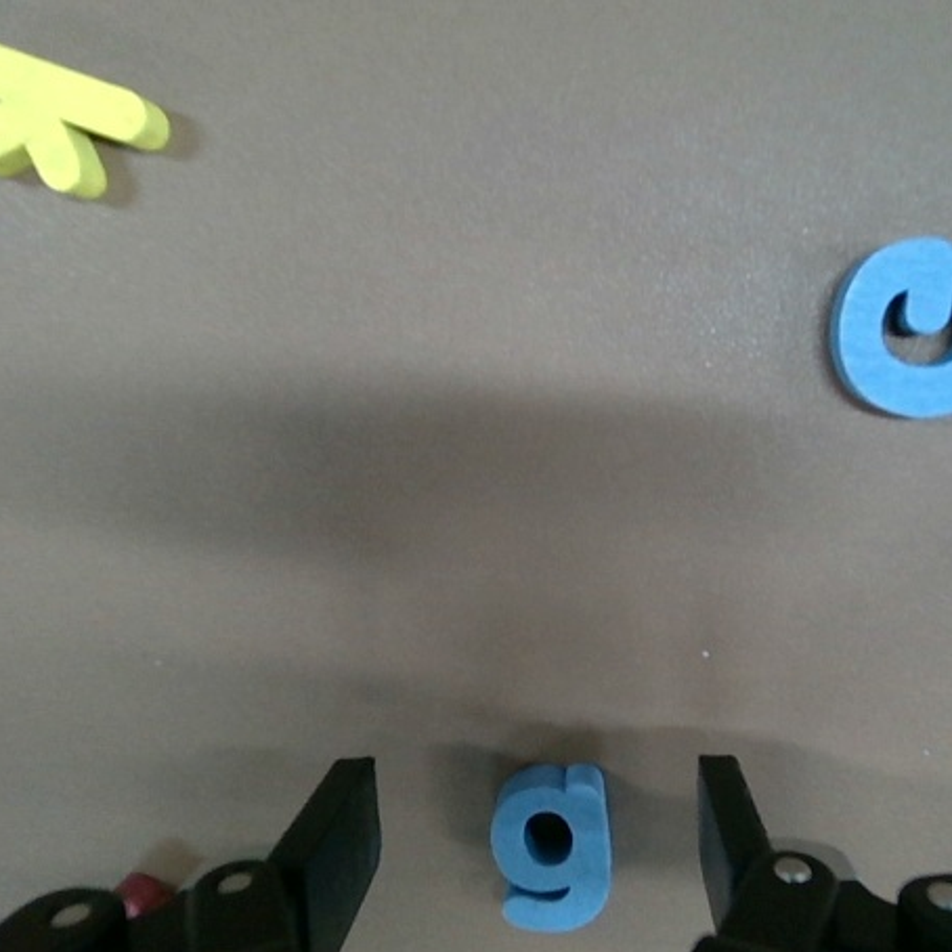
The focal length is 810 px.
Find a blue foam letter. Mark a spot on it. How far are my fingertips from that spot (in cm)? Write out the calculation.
Where the fingertips would meet: at (536, 802), depth ≈ 16.4 cm
Blue foam letter: at (550, 823), depth ≈ 16.8 cm
Ahead = object depth - fingertip depth = 16.8 - 16.4 = 0.4 cm
Right of the fingertips ≈ 0.3 cm
Down from the fingertips ≈ 0.6 cm
Distance = √(ahead² + right² + down²) = √(0.4² + 0.3² + 0.6²) = 0.8 cm
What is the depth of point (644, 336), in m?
0.152
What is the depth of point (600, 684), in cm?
16.3
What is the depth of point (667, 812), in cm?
16.6
